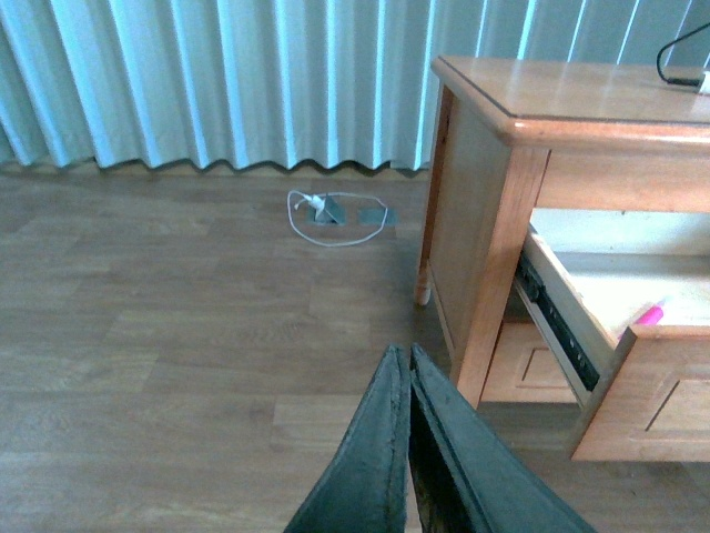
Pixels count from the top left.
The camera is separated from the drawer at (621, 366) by 307 mm.
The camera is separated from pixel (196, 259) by 1133 mm.
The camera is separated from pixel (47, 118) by 1463 mm.
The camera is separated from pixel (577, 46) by 1394 mm.
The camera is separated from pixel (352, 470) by 63 mm.
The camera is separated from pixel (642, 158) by 422 mm.
